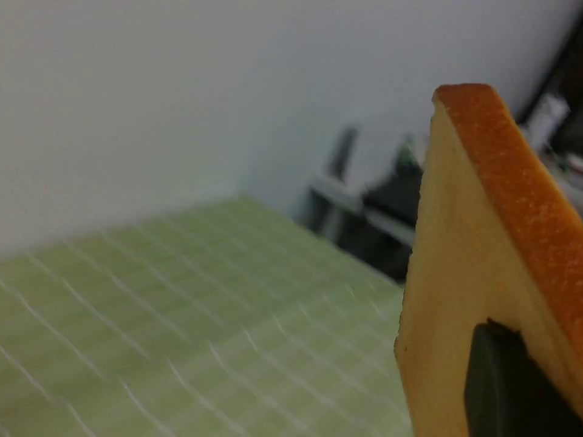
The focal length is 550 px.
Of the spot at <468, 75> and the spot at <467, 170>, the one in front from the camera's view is the spot at <467, 170>.
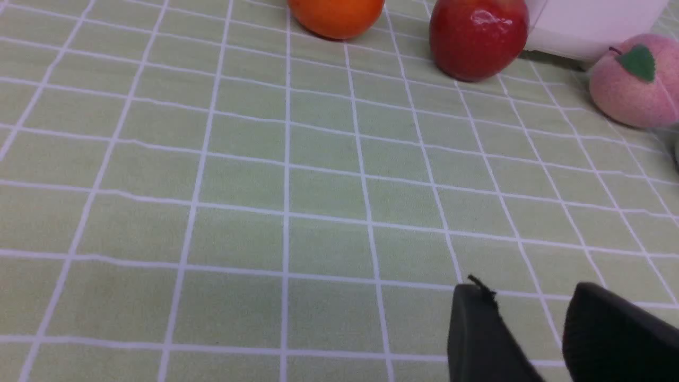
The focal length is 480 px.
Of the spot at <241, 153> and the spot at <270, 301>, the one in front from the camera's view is the spot at <270, 301>.
